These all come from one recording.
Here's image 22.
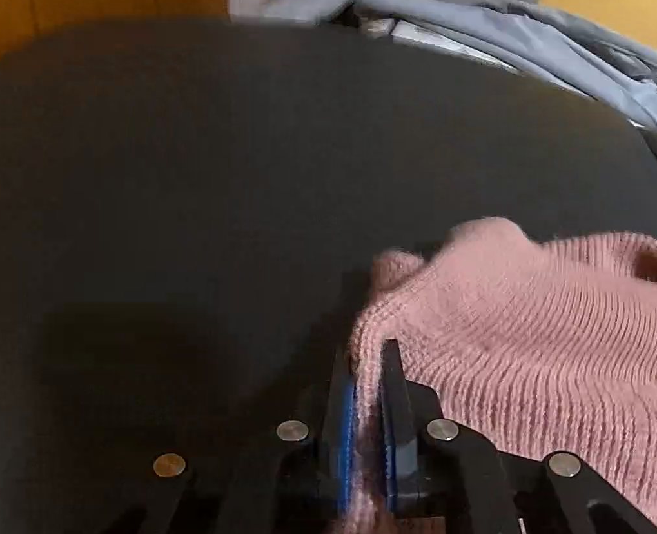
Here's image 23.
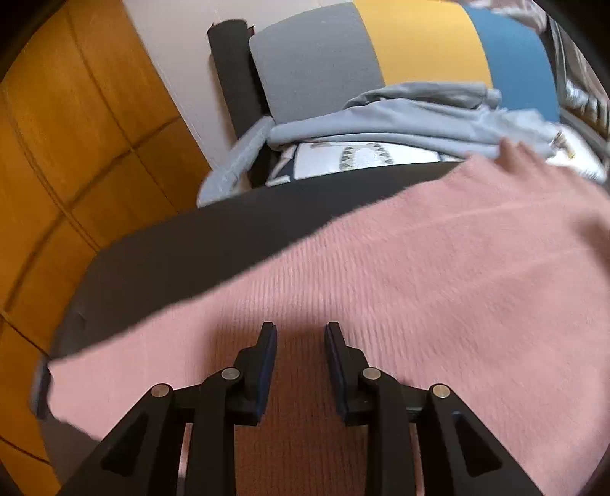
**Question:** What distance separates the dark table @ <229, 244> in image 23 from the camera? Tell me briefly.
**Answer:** Somewhere near 9.2 inches.

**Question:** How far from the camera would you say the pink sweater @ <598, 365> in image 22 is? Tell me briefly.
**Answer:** Somewhere near 4.4 inches.

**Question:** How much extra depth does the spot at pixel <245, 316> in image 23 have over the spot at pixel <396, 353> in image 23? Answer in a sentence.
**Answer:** The spot at pixel <245, 316> in image 23 is farther by 1.7 inches.

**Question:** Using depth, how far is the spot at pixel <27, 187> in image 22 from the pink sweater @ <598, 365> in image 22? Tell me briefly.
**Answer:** Somewhere around 12.4 inches.

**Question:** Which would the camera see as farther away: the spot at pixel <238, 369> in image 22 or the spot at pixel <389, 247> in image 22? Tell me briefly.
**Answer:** Farther: the spot at pixel <389, 247> in image 22

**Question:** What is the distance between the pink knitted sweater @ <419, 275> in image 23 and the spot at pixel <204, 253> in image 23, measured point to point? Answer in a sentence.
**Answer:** My estimate is 8.3 inches.

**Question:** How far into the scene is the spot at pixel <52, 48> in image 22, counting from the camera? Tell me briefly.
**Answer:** 14.2 inches, roughly.

